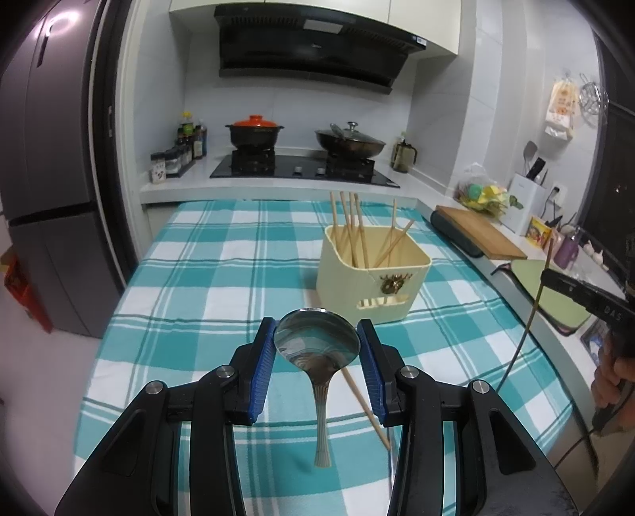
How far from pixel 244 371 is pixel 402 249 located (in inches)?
16.18

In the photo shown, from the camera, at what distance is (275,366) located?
318mm

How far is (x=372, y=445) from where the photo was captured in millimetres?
233

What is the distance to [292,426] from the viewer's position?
0.813ft

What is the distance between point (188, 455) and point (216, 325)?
21.2 centimetres

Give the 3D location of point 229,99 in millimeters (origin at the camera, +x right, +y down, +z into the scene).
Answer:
(-435, -833, 992)

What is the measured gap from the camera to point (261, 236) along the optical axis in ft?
1.947

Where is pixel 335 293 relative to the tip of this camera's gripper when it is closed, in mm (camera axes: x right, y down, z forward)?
(30, 11, 235)

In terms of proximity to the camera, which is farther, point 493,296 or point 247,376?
point 493,296

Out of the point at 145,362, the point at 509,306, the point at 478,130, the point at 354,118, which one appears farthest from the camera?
the point at 354,118

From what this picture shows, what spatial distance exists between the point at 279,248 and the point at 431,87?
1.181m

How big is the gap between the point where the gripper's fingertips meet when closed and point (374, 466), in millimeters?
229

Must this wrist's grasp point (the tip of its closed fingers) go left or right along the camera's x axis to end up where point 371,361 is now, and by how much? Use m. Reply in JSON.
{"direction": "right", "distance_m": 0.022}

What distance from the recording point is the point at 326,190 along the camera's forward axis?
79.8 centimetres

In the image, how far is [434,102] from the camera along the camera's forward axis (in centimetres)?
94.8

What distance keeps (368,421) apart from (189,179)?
0.881 metres

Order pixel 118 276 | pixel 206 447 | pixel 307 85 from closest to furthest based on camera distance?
pixel 206 447 < pixel 118 276 < pixel 307 85

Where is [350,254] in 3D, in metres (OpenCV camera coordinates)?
(0.064, -0.015, 0.443)

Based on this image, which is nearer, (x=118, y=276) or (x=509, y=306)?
(x=509, y=306)

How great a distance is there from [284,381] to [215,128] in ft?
4.097

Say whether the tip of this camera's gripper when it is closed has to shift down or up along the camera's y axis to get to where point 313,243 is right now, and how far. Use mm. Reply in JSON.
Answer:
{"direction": "up", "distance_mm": 82}

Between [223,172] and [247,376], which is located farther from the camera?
[223,172]

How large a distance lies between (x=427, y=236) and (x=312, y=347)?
73.7 cm

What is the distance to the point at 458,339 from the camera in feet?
1.274

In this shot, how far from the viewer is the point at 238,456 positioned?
0.204 metres

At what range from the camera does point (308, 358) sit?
10.3 centimetres

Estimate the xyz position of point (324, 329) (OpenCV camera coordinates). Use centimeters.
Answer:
(0.4, 3.0, 10.7)
